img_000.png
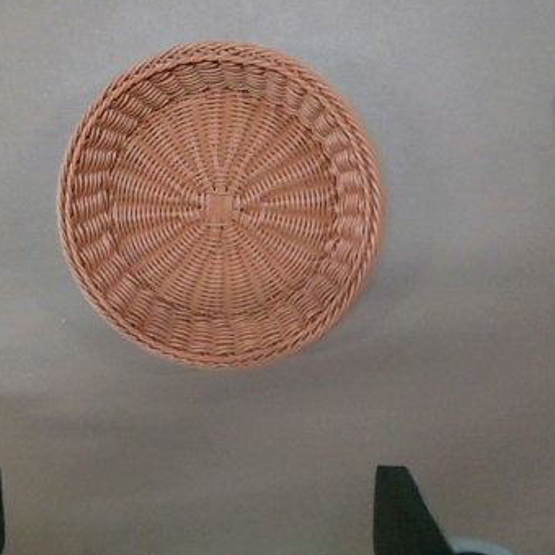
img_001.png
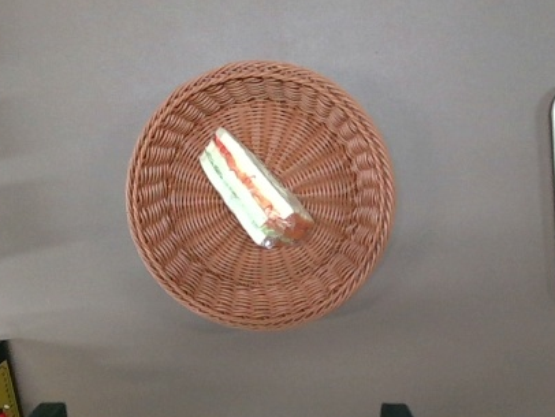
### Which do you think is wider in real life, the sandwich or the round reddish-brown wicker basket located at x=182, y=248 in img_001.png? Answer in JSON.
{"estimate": "round reddish-brown wicker basket"}

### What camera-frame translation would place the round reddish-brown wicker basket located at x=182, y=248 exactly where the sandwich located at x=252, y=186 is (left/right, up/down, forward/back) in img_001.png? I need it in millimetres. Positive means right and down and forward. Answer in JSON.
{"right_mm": 86, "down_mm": -64, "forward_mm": -92}

